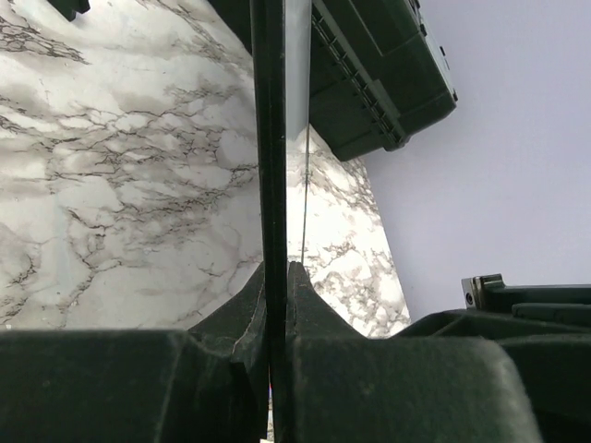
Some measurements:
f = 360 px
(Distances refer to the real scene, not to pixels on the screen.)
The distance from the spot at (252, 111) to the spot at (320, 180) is 6.2 in.
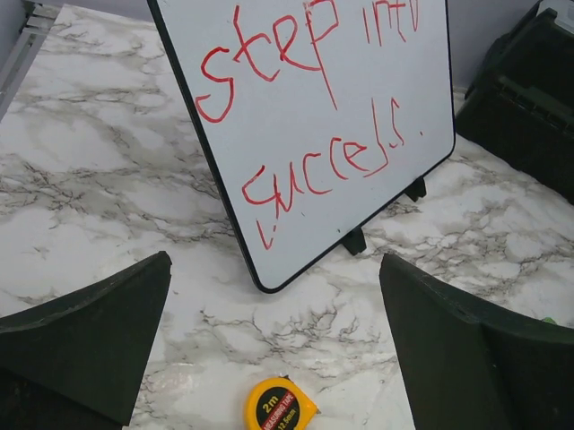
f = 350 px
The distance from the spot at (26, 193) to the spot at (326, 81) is 13.4 in.
